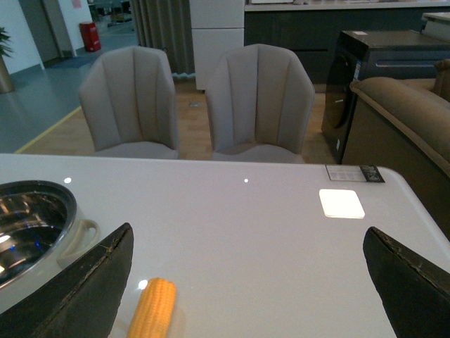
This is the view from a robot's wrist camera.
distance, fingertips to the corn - 328 millimeters
